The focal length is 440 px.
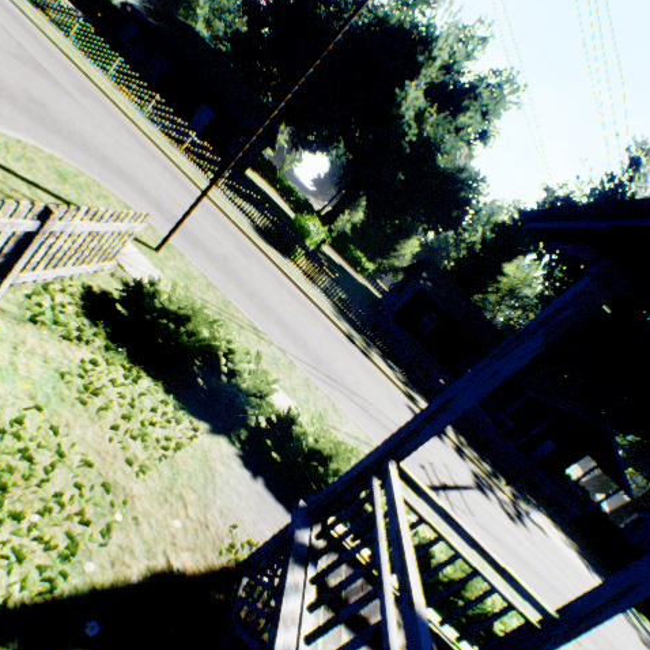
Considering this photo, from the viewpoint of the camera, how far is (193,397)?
6.21 meters

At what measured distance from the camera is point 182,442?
16.9ft

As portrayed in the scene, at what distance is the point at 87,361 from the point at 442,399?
4.03m

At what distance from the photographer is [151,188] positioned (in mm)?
12812

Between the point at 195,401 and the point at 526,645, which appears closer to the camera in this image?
the point at 526,645

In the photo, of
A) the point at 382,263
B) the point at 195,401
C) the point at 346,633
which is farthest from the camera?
the point at 382,263

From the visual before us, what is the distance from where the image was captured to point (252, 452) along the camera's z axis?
6364 mm

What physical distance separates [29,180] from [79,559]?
255 inches

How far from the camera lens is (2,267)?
435 centimetres

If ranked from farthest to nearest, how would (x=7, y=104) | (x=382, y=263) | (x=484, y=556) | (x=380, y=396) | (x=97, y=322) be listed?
(x=382, y=263)
(x=380, y=396)
(x=7, y=104)
(x=97, y=322)
(x=484, y=556)

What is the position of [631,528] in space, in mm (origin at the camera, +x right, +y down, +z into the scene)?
(31638, 21297, 47601)

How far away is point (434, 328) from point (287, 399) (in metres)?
29.8

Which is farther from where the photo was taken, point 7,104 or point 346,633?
point 7,104

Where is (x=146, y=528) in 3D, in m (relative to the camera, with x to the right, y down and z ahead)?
(-1.70, 1.93, 3.90)

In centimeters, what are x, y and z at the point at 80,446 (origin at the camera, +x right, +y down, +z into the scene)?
(-238, 119, 399)

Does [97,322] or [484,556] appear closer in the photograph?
[484,556]

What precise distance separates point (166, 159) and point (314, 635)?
1894 cm

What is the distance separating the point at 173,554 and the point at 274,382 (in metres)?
3.10

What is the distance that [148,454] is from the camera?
4.63 metres

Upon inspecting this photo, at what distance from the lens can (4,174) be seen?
6.47 m

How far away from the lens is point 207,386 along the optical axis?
20.0 ft

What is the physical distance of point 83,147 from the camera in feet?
35.1

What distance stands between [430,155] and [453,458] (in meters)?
24.7
